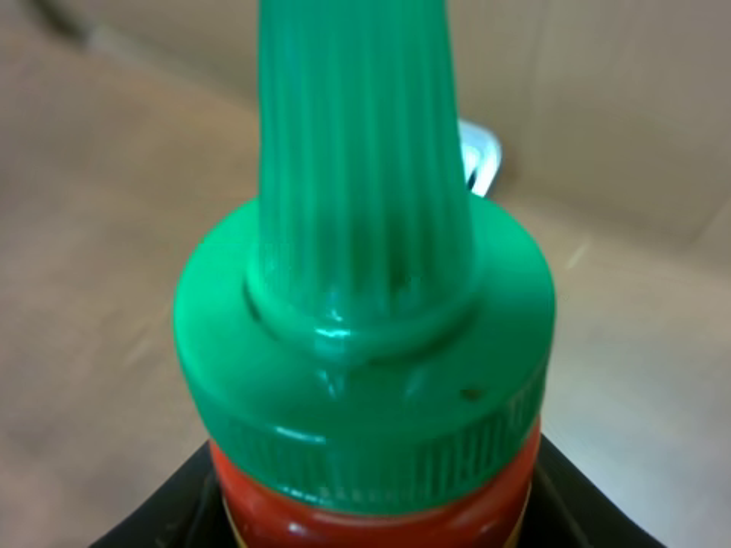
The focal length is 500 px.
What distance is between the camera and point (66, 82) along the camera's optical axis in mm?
606

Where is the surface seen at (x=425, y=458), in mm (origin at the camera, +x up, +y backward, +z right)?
(-22, -57, 7)

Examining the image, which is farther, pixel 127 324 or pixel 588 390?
pixel 127 324

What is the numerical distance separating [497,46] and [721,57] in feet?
0.43

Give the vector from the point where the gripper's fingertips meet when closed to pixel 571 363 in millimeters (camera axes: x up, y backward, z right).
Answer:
(-29, -250, 142)

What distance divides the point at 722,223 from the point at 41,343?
1.796 ft

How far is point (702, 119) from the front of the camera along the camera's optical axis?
11.22 inches

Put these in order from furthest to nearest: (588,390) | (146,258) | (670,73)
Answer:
1. (146,258)
2. (588,390)
3. (670,73)

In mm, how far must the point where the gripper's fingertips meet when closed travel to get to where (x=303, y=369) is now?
41

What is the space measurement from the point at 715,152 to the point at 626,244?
9.8 cm

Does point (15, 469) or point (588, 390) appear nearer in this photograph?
point (588, 390)

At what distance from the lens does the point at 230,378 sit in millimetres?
62

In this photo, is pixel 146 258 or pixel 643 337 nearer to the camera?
pixel 643 337

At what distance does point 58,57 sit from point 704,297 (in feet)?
2.47

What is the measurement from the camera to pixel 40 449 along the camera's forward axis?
38.6cm

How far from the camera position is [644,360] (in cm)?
33.7

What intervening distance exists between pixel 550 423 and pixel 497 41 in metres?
0.26

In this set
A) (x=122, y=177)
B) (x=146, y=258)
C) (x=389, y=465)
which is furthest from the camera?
(x=122, y=177)

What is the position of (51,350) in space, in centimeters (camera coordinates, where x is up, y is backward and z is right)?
(-6.4, -42.6, -26.2)

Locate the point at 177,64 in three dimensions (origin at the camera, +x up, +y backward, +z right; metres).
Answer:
(0.238, -0.571, -0.213)

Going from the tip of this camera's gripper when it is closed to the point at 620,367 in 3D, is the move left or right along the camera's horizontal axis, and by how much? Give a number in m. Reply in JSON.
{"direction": "right", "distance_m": 0.175}

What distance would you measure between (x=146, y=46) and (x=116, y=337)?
0.36m

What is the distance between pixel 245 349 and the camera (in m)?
0.07

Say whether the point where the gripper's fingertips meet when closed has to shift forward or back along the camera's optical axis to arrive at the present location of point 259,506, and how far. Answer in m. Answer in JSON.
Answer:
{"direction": "back", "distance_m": 0.028}

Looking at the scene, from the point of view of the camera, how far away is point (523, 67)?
12.81 inches

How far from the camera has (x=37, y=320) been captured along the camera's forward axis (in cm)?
44.4

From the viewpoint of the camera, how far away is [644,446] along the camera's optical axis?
311mm
